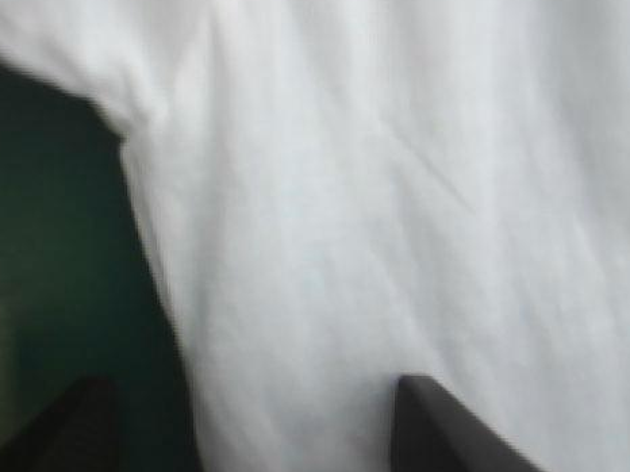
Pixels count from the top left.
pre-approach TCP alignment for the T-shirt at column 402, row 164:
23 millimetres right, 46 millimetres up.
